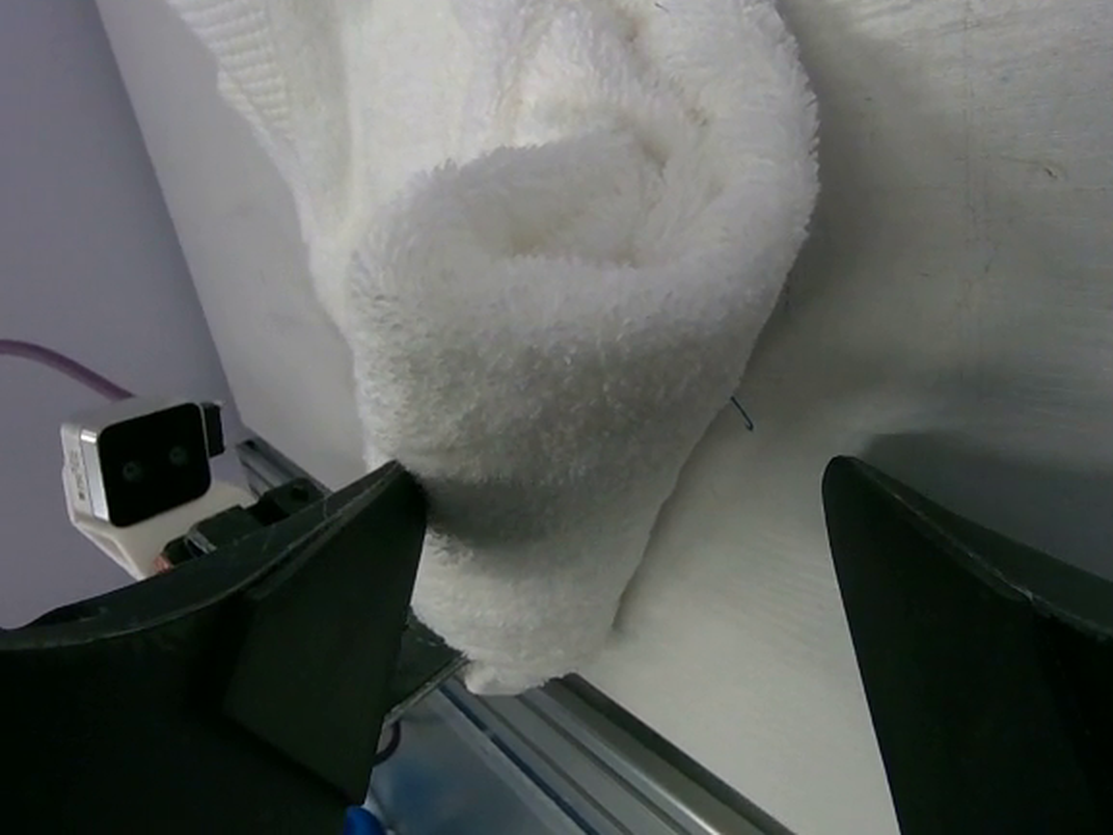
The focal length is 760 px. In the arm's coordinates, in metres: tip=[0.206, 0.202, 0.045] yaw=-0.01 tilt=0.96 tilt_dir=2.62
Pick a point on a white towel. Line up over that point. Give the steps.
White towel: at (533, 120)
Spot straight below the gripper: (625, 475)
Offset right in the image: about -0.029 m
Offset up in the image: about 0.064 m
Image right, in the arm's axes = (cos(yaw), sin(yaw)) = (cos(-0.01), sin(-0.01)) = (1.000, -0.010)
Image up, in the arm's axes = (-sin(yaw), cos(yaw)) = (0.010, 1.000)
Move = offset right * image right + offset up * image up = -0.029 * (1.000, -0.010) + 0.064 * (0.010, 1.000) = (-0.028, 0.064) m
New position = tip + move = (0.206, 0.202) + (-0.028, 0.064) = (0.178, 0.266) m
Length of the move = sqrt((-0.028)^2 + 0.064^2) = 0.070 m
Lined up before moving (within 0.02 m)? 0.070 >= 0.02, so no
